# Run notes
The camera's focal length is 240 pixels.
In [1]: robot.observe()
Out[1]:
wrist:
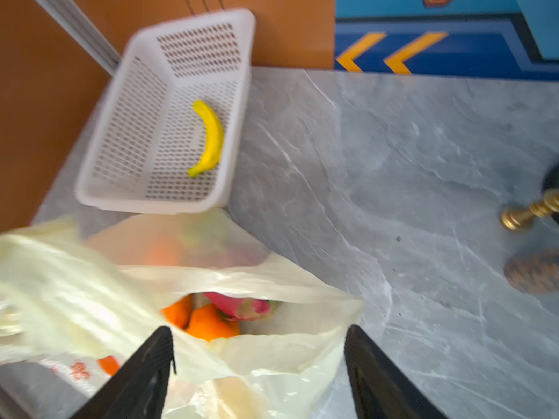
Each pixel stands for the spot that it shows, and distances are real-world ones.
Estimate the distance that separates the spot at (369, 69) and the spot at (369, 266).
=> Just about 34.7 centimeters.
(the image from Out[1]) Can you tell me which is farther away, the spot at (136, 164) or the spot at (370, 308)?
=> The spot at (136, 164) is farther.
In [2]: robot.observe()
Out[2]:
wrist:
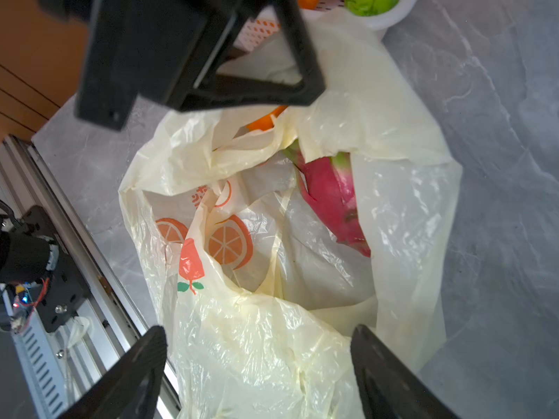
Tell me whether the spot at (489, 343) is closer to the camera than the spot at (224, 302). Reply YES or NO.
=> NO
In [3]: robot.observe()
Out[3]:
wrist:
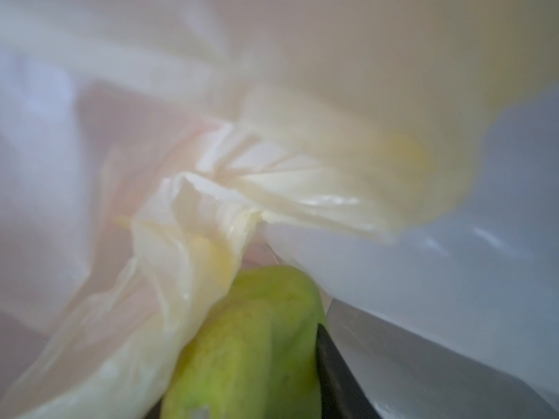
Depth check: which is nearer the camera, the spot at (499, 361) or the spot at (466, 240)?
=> The spot at (499, 361), I think.
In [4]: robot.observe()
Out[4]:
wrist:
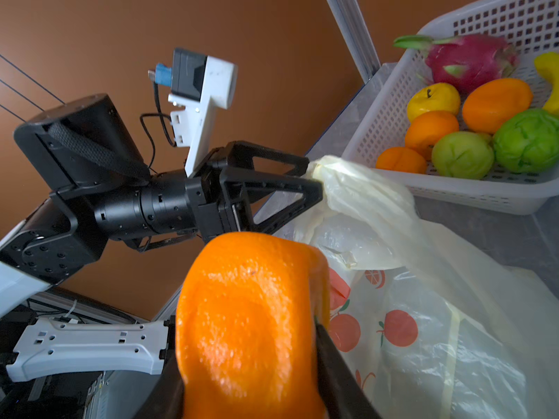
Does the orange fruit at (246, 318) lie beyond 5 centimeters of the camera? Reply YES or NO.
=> YES
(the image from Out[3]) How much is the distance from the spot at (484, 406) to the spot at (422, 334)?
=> Looks like 3.5 centimeters.
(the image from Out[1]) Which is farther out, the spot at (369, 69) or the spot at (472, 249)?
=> That's the spot at (369, 69).
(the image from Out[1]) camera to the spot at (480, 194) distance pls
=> It's roughly 34.4 centimeters from the lens.
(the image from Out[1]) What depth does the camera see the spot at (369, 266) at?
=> I'd say 34.2 centimeters.
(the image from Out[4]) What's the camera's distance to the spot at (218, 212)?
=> The spot at (218, 212) sits about 18.6 centimeters away.
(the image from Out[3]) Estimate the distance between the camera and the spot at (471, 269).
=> The camera is 15.5 centimeters from the spot at (471, 269).
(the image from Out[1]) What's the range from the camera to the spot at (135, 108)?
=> It's roughly 45.2 centimeters from the lens.
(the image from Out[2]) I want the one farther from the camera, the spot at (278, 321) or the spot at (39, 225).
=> The farther one is the spot at (39, 225).
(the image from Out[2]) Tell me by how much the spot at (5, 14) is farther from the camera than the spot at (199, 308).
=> About 14.7 centimeters.
